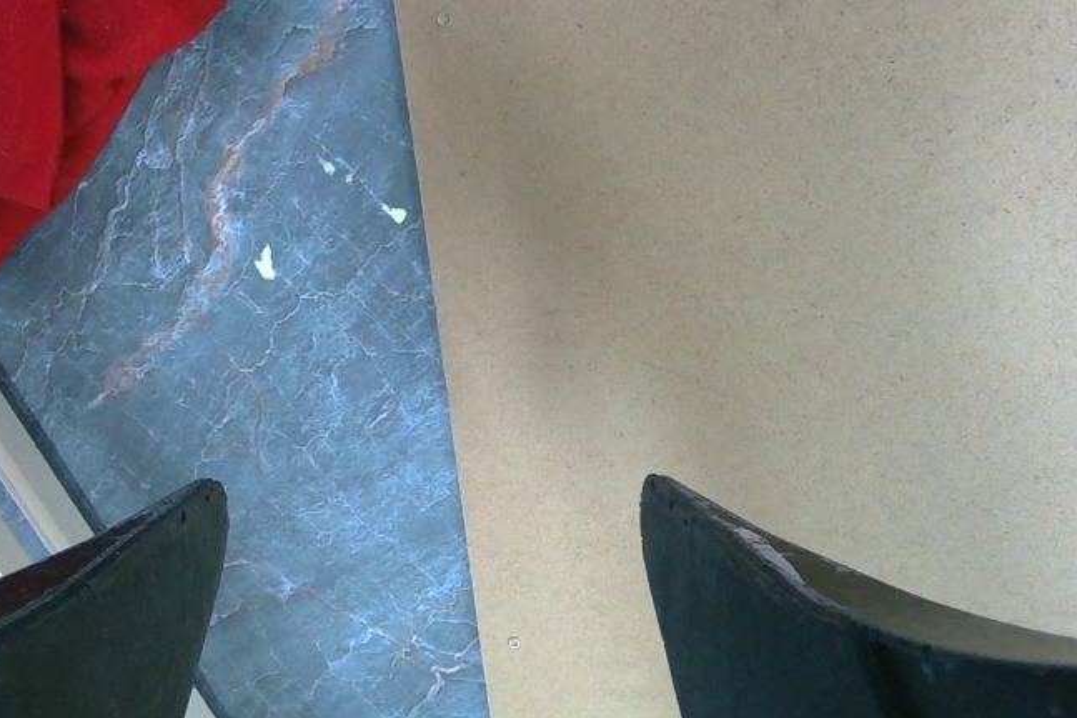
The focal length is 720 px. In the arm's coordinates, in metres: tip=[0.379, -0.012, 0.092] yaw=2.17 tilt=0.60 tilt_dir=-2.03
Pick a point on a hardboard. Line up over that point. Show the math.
Hardboard: pixel (778, 204)
Spot straight below the gripper: (514, 375)
Offset right in the picture: about 0.067 m
Offset up in the picture: about 0.052 m
Picture right, in the arm's axes = (cos(yaw), sin(yaw)) = (cos(2.17), sin(2.17)) = (-0.564, 0.826)
Picture up, in the arm's axes = (-sin(yaw), cos(yaw)) = (-0.826, -0.564)
Move = offset right * picture right + offset up * picture up = 0.067 * (-0.564, 0.826) + 0.052 * (-0.826, -0.564) = (-0.081, 0.026) m
Target = tip + move = (0.379, -0.012) + (-0.081, 0.026) = (0.298, 0.014) m
Distance to move = sqrt((-0.081)^2 + 0.026^2) = 0.085 m
Lined up already (within 0.02 m)? 0.085 >= 0.02, so no
